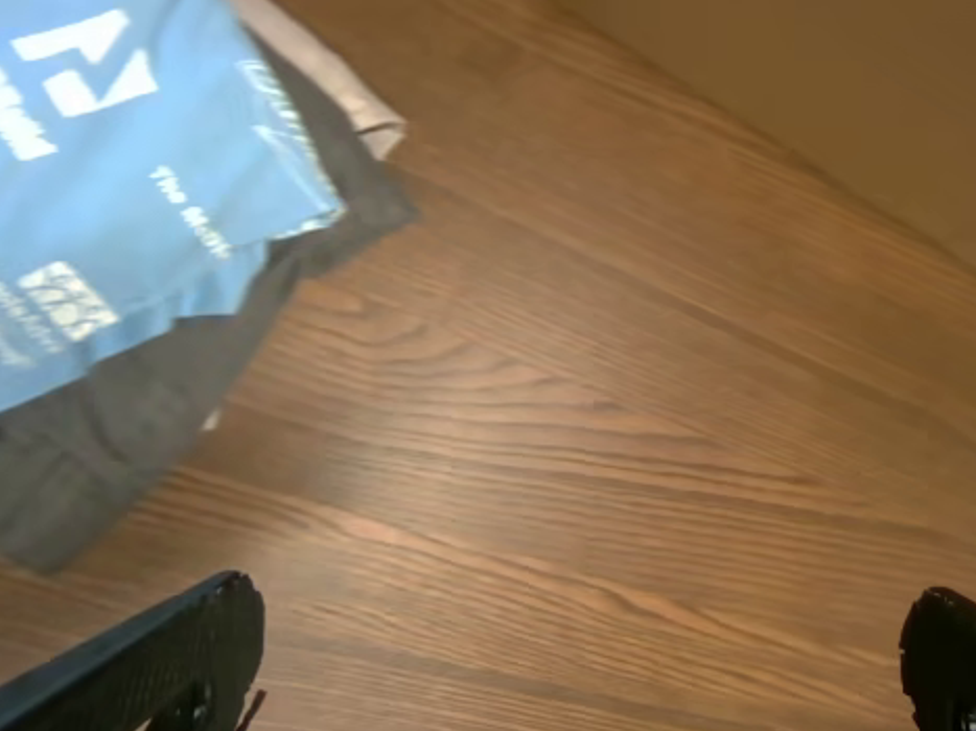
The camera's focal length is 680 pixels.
For a straight-on approach to the light blue T-shirt at (61, 182), what lateral and vertical repositioning does the gripper need first?
(a) right 21.3 cm / down 2.1 cm
(b) left 21.3 cm / down 2.1 cm
(c) right 21.3 cm / up 2.1 cm
(d) left 21.3 cm / up 2.1 cm
d
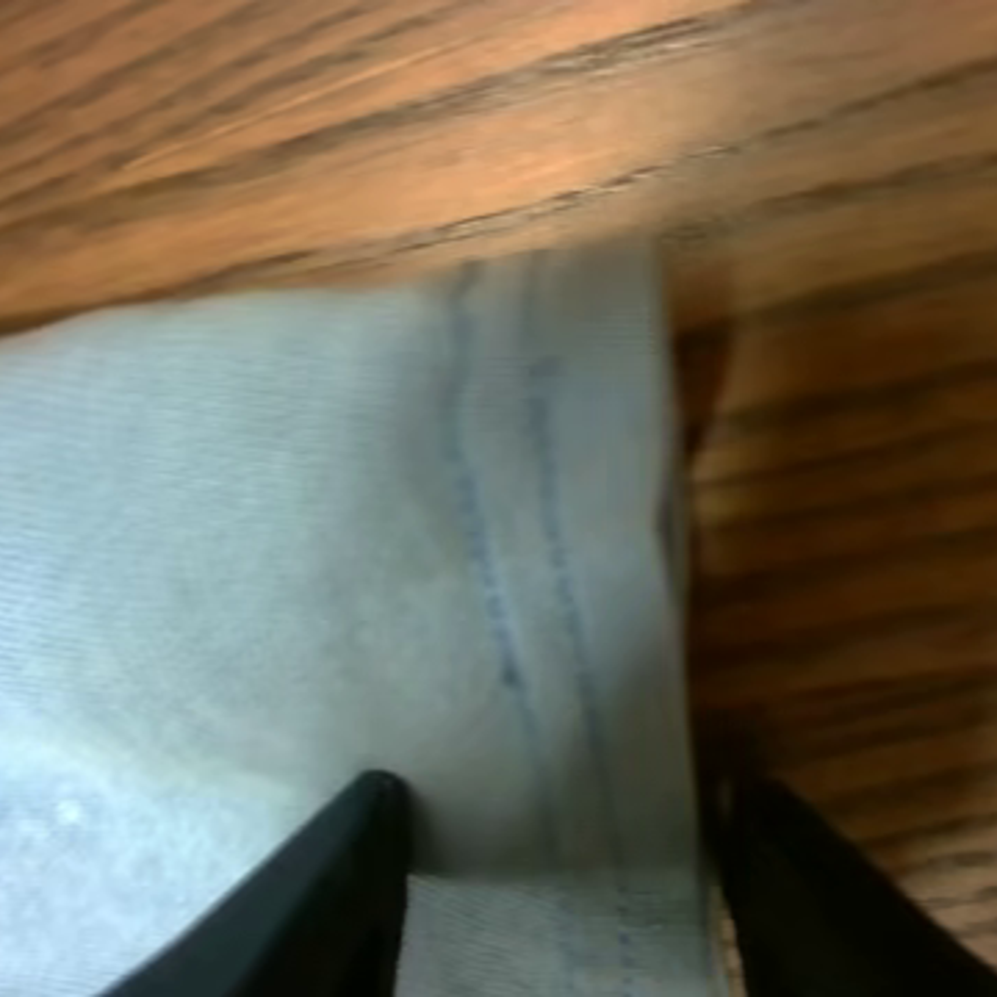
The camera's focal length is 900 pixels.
For a straight-on approach to the shirt at (103, 555), what lateral and vertical repositioning does the gripper need first?
(a) left 4.6 cm / down 2.9 cm
(b) left 4.6 cm / up 2.9 cm
(c) right 4.6 cm / down 2.9 cm
(d) right 4.6 cm / up 2.9 cm
b
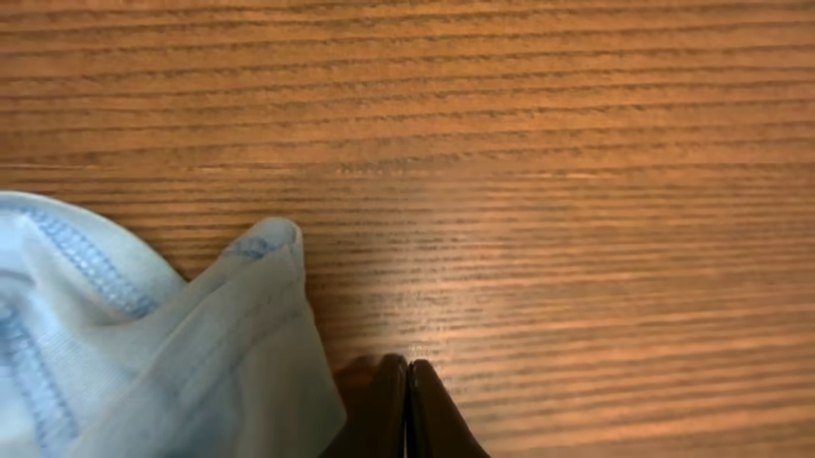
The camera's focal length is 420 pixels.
For a straight-on approach to the shirt at (152, 356), what lateral and vertical repositioning does the gripper need first?
(a) left 6.2 cm / up 0.0 cm
(b) right 6.2 cm / up 0.0 cm
a
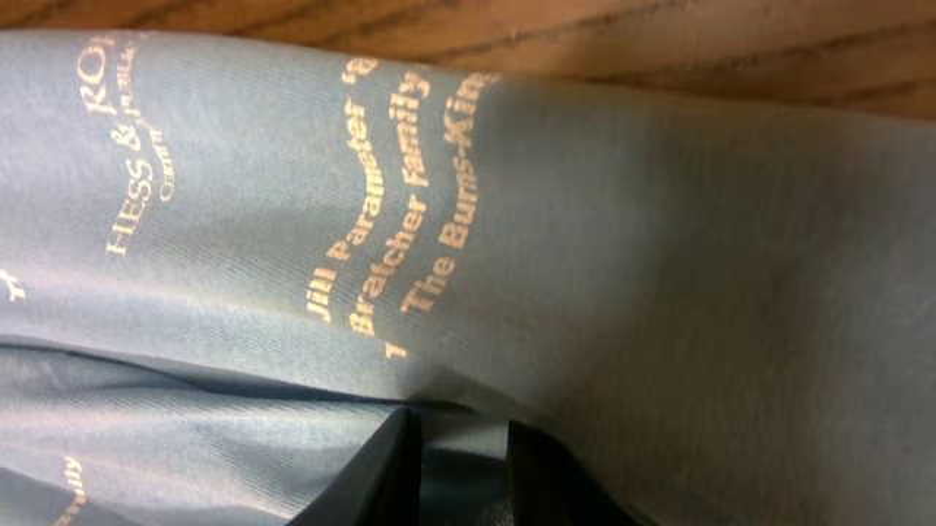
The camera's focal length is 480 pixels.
For a straight-on approach to the printed fabric at (658, 249), what lateral and vertical repositioning does the gripper need first?
(a) left 3.0 cm / down 4.3 cm
(b) right 3.0 cm / up 4.3 cm
(c) right 3.0 cm / down 4.3 cm
(d) left 3.0 cm / up 4.3 cm
b
